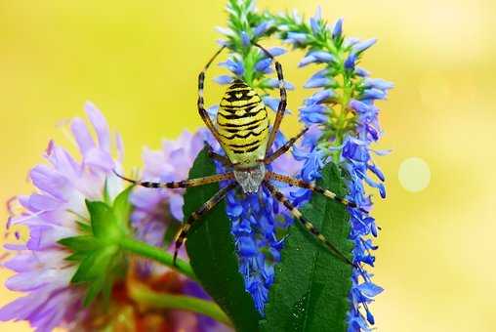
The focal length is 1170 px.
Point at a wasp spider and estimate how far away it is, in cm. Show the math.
Pixel: (246, 152)
Opposite edges: (213, 57), (350, 264)
Size in pixels = sqrt((350 - 213)**2 + (264 - 57)**2) = 248 px
Actual size ~ 3.4 cm
Depth = focal length * actual size / size in pixels = 1170 * 3.4 / 248 = 16.0 cm
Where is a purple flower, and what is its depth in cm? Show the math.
Pixel: (167, 198)
Opposite edges: (142, 238), (186, 131)
Size in pixels = sqrt((186 - 142)**2 + (238 - 131)**2) = 116 px
Actual size ~ 1.9 cm
Depth = focal length * actual size / size in pixels = 1170 * 1.9 / 116 = 19.2 cm
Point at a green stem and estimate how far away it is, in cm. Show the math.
Pixel: (178, 303)
Opposite edges: (129, 291), (230, 321)
Size in pixels = sqrt((230 - 129)**2 + (321 - 291)**2) = 105 px
Actual size ~ 1.6 cm
Depth = focal length * actual size / size in pixels = 1170 * 1.6 / 105 = 17.8 cm
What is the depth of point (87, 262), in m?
0.17
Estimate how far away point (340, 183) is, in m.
0.15
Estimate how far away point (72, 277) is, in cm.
17.3
